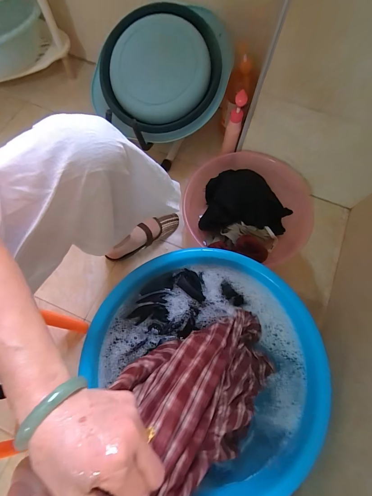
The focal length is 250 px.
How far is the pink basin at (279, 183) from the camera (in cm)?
75.5
